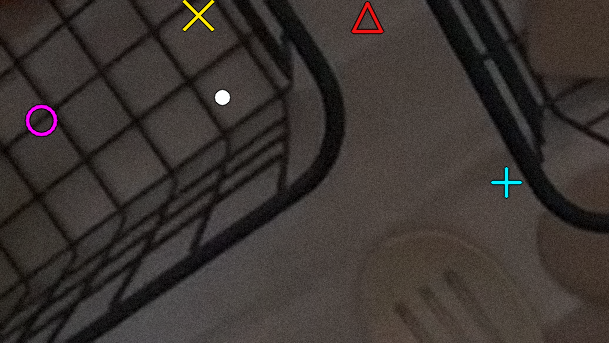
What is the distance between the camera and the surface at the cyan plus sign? 31.4 cm
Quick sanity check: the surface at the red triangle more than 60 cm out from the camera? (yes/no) no
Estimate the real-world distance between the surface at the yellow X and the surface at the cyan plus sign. 14.4 cm
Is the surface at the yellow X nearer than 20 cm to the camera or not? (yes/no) no
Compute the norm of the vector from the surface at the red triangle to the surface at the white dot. 6.8 cm
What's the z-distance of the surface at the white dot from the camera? 32.4 cm
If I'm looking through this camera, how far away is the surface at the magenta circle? 33.2 cm
